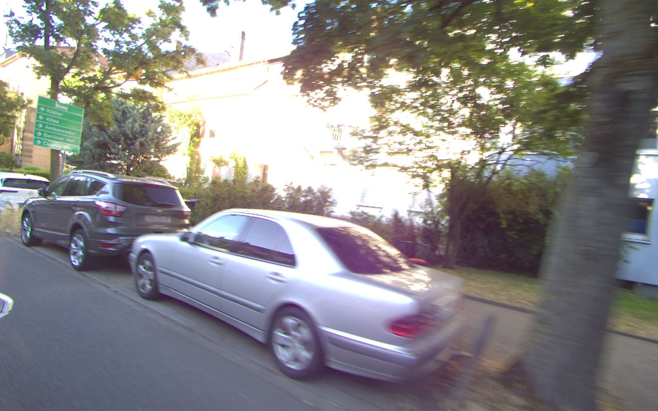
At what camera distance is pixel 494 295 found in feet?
24.2

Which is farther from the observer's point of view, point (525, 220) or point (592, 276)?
point (525, 220)

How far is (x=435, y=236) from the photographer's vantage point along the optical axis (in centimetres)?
1224

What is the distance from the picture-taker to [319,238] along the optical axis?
3.34 meters

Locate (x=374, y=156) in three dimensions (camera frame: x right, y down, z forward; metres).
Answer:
(1.26, -1.63, 9.80)

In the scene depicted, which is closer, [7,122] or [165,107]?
[165,107]

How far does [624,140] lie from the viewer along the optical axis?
8.40 ft

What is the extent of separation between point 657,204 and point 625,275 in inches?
466

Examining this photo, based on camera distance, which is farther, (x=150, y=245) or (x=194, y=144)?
(x=194, y=144)

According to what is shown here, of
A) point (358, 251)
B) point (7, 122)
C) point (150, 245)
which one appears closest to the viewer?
point (358, 251)

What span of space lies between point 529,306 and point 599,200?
16.7 feet

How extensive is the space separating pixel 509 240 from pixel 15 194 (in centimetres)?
1505

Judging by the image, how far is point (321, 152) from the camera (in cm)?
1861

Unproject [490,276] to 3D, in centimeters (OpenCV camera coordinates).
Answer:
(466, 172, 983)

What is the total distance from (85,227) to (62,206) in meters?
1.10

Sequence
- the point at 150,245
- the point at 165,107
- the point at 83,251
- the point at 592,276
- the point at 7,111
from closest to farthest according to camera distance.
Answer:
the point at 592,276 < the point at 150,245 < the point at 83,251 < the point at 165,107 < the point at 7,111

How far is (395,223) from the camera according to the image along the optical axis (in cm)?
976

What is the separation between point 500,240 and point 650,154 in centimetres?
884

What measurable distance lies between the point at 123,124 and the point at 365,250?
17230 mm

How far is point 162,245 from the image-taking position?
448 cm

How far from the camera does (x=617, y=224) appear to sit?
8.17 feet

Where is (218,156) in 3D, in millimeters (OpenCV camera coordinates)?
(-7843, -3938, 23775)

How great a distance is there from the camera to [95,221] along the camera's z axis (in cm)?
559
